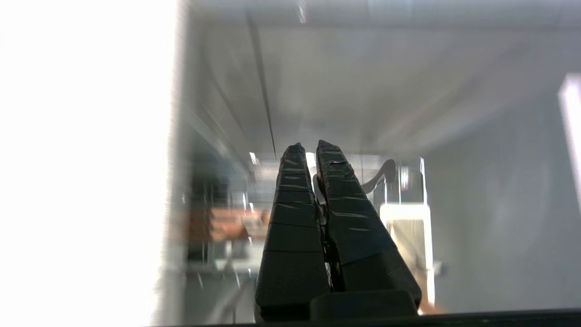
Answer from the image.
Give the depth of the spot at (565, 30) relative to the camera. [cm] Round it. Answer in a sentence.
I'd say 27 cm.
